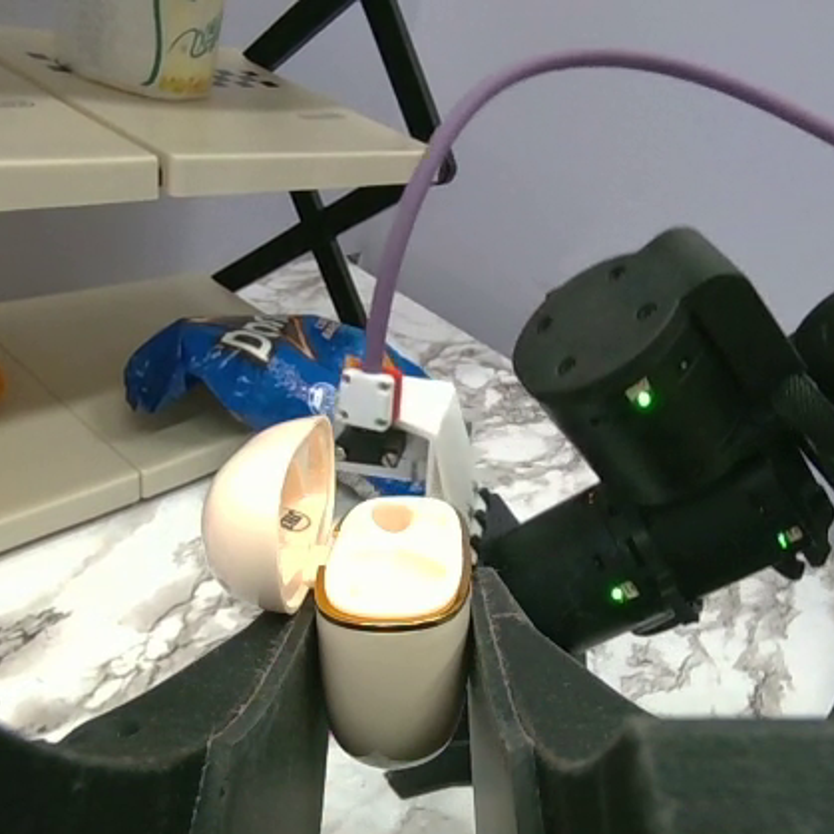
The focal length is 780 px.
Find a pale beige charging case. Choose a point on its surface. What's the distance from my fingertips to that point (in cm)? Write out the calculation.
Where the fingertips would meet: at (401, 585), depth ≈ 14.9 cm
Pale beige charging case: at (387, 576), depth ≈ 11.4 cm
Forward = object depth - fingertip depth = 11.4 - 14.9 = -3.5 cm
Right of the fingertips ≈ -0.1 cm
Down from the fingertips ≈ -0.6 cm
Distance = sqrt(forward^2 + right^2 + down^2) = sqrt((-3.5)^2 + (-0.1)^2 + (-0.6)^2) = 3.6 cm
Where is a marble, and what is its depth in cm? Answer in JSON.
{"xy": [56, 631], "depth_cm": 43.4}
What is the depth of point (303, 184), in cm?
47.7
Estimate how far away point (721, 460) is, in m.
0.239
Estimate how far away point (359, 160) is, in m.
0.506
